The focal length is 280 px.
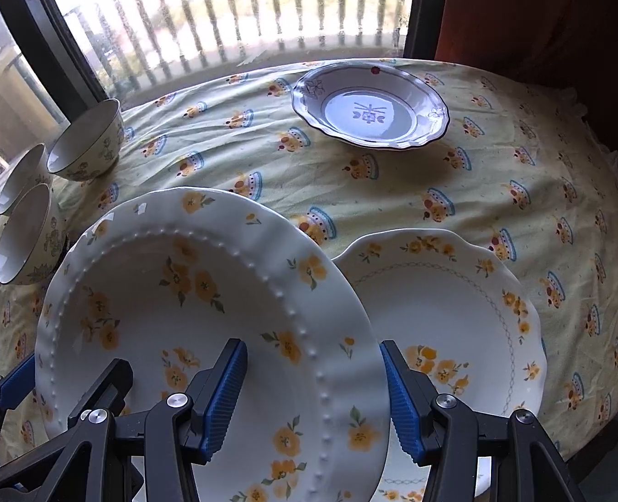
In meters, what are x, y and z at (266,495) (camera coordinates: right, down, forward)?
(-0.019, 0.105, 0.086)

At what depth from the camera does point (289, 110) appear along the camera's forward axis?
31.5cm

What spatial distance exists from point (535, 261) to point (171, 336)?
1.046 feet

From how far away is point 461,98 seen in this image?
12.89 inches

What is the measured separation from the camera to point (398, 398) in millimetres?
81

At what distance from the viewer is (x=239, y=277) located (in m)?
0.11

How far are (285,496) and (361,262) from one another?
15.6 cm

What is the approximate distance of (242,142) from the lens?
294 mm

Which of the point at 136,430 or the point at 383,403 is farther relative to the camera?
the point at 383,403

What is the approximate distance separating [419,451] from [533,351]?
0.580 feet

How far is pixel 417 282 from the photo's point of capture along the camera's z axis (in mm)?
207

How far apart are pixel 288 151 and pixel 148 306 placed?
215 mm

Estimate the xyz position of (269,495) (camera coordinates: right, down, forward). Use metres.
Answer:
(-0.017, 0.103, 0.086)

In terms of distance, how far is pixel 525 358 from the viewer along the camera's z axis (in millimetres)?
159

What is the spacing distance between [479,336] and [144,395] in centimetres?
23.6

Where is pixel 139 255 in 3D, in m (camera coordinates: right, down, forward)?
(-0.083, 0.001, 0.120)

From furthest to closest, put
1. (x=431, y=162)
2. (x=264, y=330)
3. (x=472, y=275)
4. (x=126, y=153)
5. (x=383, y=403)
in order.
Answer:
(x=126, y=153)
(x=431, y=162)
(x=472, y=275)
(x=264, y=330)
(x=383, y=403)

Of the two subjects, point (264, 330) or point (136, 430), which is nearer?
point (136, 430)

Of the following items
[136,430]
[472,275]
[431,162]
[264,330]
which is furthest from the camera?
[431,162]

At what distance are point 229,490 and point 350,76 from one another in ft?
1.37

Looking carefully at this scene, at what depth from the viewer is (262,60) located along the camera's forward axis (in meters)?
1.67

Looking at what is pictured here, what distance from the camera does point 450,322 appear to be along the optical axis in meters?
0.20

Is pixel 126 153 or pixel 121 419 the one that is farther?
pixel 126 153
